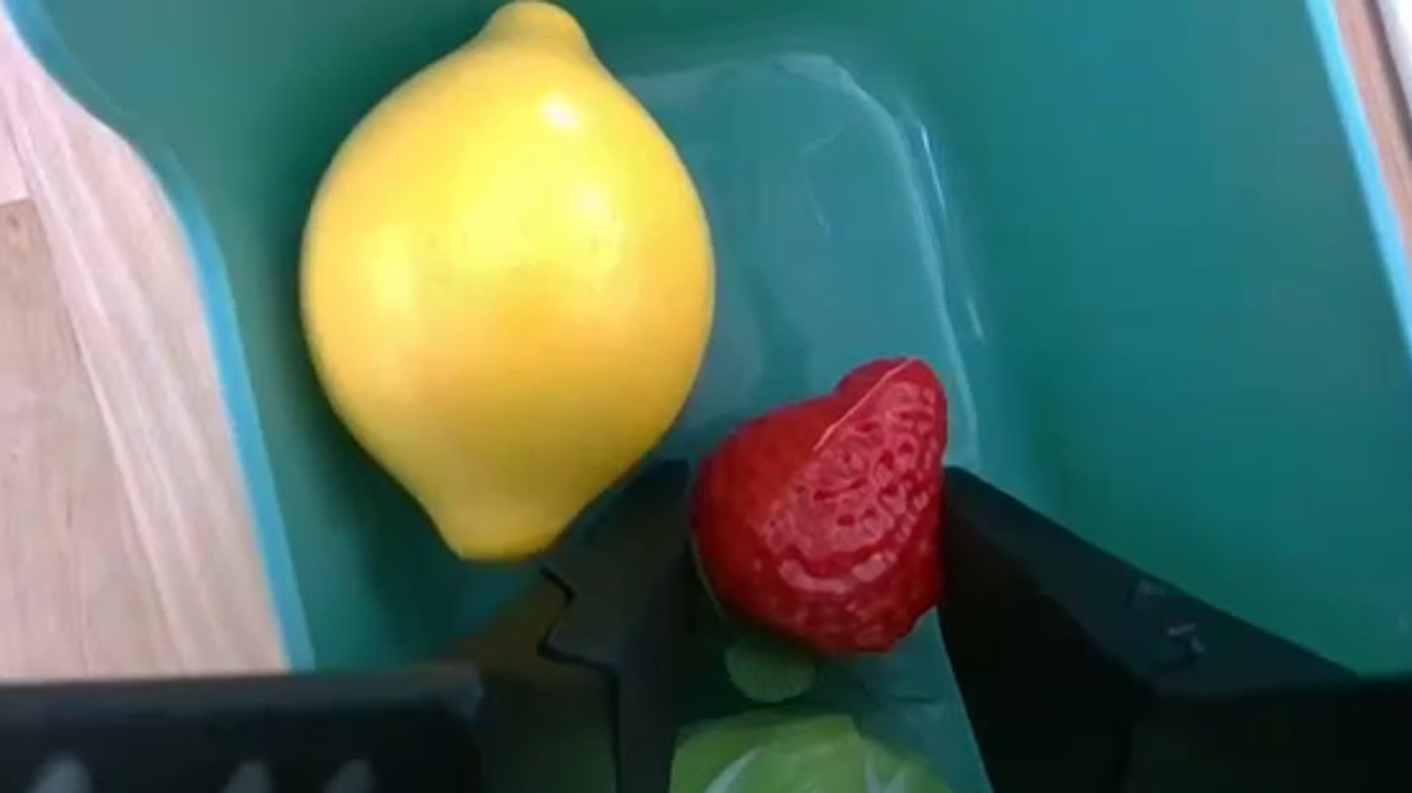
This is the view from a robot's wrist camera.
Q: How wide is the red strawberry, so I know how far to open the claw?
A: Roughly 2.8 cm.
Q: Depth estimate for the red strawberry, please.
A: 9.1 cm from the camera.
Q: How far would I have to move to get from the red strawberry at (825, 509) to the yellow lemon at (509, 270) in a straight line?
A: The distance is about 4.2 cm.
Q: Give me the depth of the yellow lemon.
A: Close to 7.5 cm.
